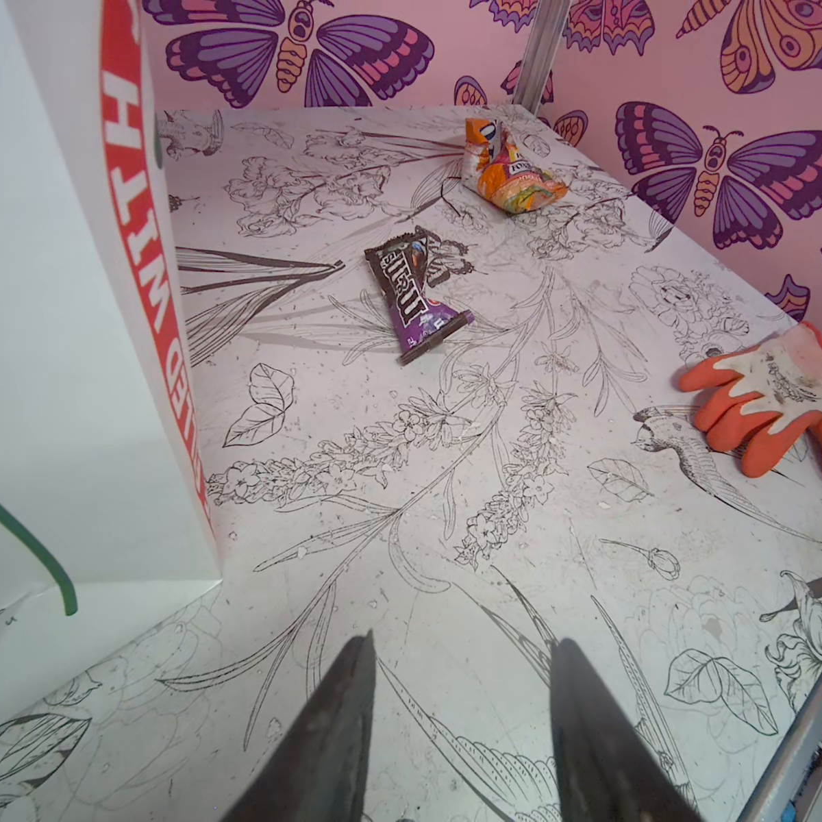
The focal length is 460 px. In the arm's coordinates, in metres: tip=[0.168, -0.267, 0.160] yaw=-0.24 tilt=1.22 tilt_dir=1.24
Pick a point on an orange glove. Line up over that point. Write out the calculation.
Orange glove: at (776, 398)
Where the gripper would land: (377, 763)
Offset right in the picture ≈ 0.315 m
Offset up in the picture ≈ 0.249 m
Picture right, in the arm's axes = (cos(yaw), sin(yaw)) = (cos(-0.24), sin(-0.24)) = (0.971, -0.238)
Picture up, in the arm's axes = (-sin(yaw), cos(yaw)) = (0.238, 0.971)
Move = offset right × picture right + offset up × picture up = 0.315 × (0.971, -0.238) + 0.249 × (0.238, 0.971) = (0.365, 0.167) m
New position = tip + move = (0.168, -0.267) + (0.365, 0.167) = (0.533, -0.100) m
Length of the move = √(0.365² + 0.167²) = 0.401 m
Already lined up (within 0.02 m)? 0.401 ≥ 0.02, so no
